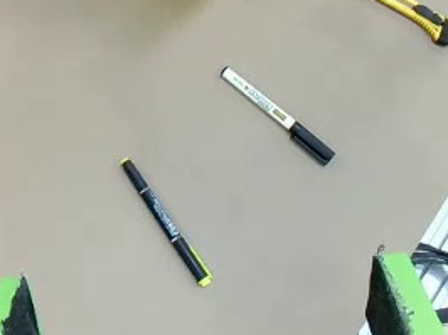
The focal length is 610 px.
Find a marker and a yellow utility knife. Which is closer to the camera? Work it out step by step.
Marker: at (304, 137), depth ≈ 57.3 cm
Yellow utility knife: at (438, 27), depth ≈ 64.5 cm
Compare the depths: 57.3 < 64.5
Closer: marker
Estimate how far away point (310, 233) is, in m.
0.541
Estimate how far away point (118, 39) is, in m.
0.609
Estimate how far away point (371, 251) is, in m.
0.537
